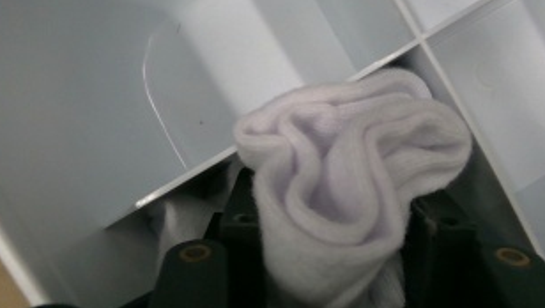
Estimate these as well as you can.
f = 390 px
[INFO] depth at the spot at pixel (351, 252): 7.0 cm
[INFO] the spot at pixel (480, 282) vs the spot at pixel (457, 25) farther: the spot at pixel (457, 25)
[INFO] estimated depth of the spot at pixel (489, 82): 12.9 cm
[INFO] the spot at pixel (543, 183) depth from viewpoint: 12.6 cm
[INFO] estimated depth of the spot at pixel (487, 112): 12.9 cm
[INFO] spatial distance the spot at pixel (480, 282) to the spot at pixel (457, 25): 9.7 cm
